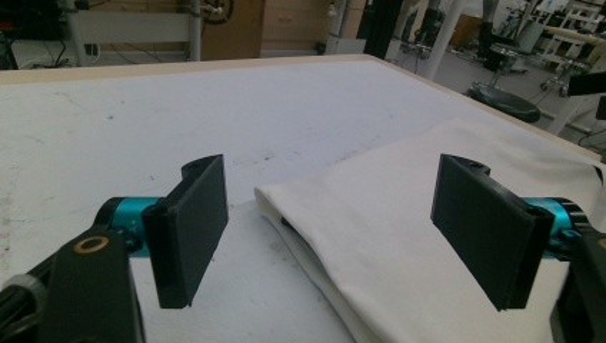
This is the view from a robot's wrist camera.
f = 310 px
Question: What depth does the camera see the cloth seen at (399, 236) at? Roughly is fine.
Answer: 230 millimetres

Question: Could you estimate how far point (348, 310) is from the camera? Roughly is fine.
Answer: 173 millimetres

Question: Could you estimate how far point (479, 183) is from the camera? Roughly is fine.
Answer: 86 millimetres

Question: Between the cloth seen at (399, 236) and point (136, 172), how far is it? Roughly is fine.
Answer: 202 millimetres

